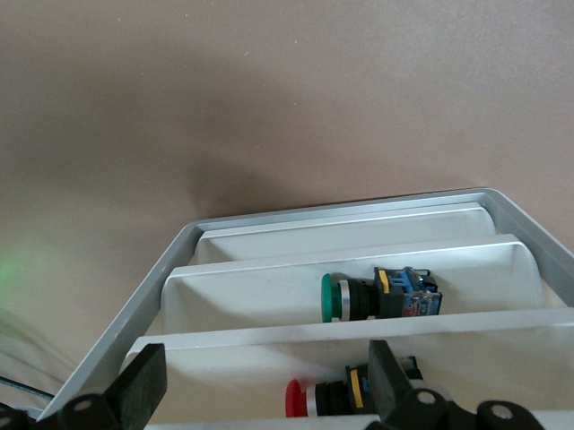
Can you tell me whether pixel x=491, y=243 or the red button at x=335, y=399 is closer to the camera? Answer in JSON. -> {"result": "red button at x=335, y=399"}
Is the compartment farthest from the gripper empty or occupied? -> It looks empty
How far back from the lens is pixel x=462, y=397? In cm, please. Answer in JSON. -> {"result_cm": 19.4}
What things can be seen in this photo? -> A grey-framed tray with white compartments, a green-capped push button, a red-capped push button, black gripper fingers and a dark cable at the left edge.
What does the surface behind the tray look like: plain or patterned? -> It is a mostly plain brownish surface with a few tiny pale specks.
